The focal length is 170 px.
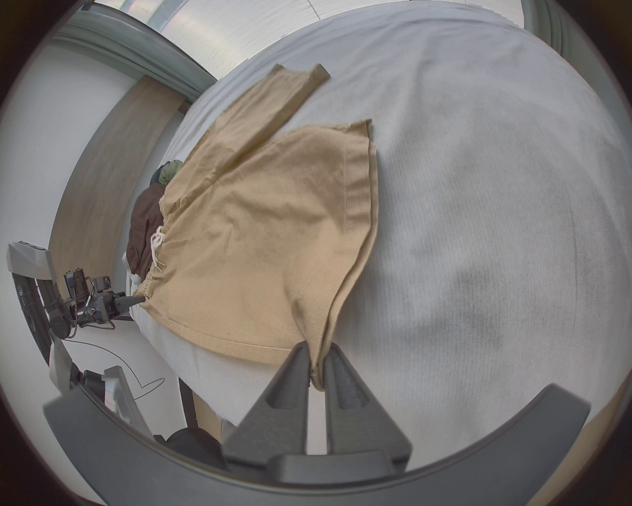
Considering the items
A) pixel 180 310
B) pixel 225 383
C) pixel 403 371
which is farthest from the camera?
pixel 180 310

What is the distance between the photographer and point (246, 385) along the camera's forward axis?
15.5cm

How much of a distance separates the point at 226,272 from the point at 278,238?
86 mm

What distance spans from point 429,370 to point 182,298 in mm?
313

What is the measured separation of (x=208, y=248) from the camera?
21.9 cm

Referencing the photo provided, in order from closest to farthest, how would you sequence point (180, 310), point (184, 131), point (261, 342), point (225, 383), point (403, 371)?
point (403, 371) < point (261, 342) < point (225, 383) < point (180, 310) < point (184, 131)

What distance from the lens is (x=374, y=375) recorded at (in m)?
0.105

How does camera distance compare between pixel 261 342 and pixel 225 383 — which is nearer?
pixel 261 342

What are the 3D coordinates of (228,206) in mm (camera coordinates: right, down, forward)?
(-119, -65, 217)

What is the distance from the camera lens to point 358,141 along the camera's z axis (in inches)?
5.25

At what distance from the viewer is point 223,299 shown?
0.184 metres

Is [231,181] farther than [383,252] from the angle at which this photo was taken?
Yes

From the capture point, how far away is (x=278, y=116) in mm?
203

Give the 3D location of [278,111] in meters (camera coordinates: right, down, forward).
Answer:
(-0.053, -0.204, 0.201)

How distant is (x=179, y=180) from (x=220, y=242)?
25.1cm

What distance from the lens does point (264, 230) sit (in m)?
0.177

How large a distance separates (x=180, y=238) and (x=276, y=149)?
0.240 meters

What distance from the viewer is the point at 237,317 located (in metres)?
0.166

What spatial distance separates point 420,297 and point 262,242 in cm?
15.2

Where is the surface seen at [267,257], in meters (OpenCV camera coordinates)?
(-0.049, 0.005, 0.169)

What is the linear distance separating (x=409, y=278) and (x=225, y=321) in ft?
0.617

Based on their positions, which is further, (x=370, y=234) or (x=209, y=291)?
(x=209, y=291)

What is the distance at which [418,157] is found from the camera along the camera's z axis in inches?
4.65
